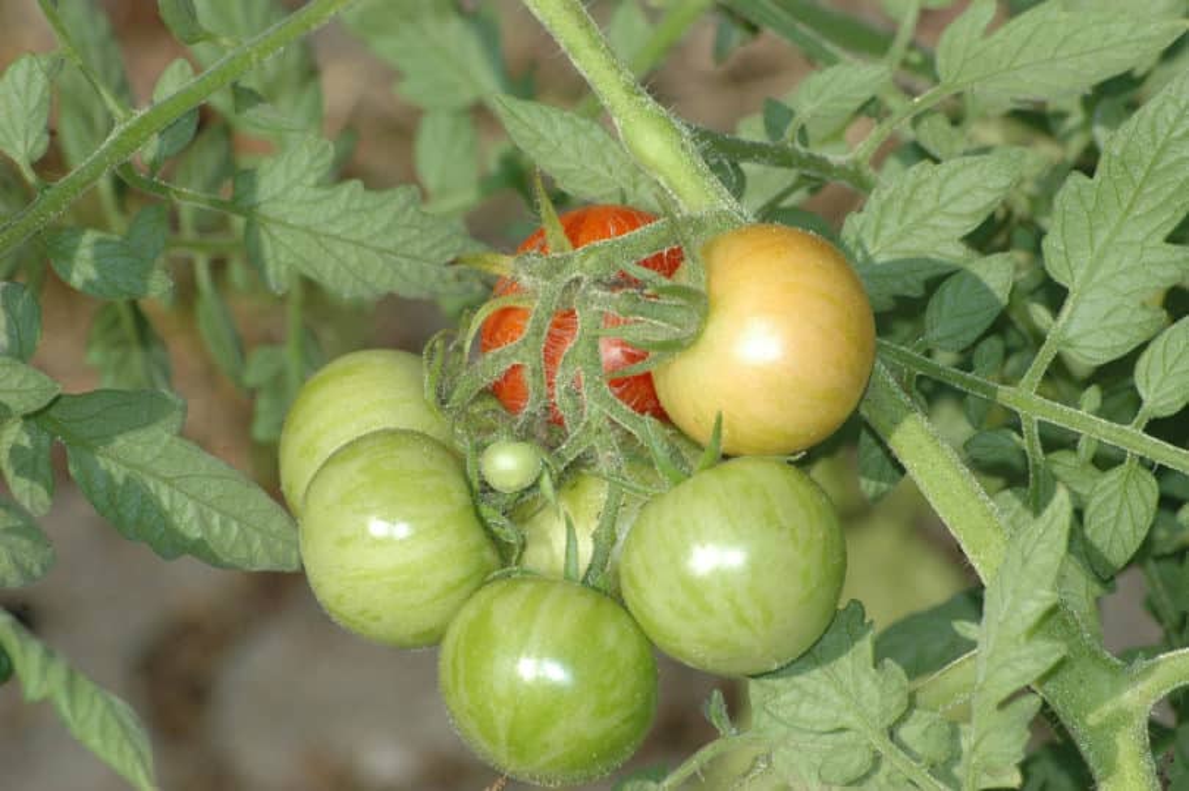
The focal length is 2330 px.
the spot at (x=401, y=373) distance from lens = 547 mm
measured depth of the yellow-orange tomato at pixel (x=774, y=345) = 480 mm
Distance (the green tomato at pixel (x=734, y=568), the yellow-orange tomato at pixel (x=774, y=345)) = 47 mm
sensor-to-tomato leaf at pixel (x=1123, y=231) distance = 526 mm
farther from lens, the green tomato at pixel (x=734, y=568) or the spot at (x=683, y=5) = the spot at (x=683, y=5)
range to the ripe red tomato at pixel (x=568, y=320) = 536 mm
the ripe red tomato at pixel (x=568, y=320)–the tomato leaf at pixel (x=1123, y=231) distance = 128 mm
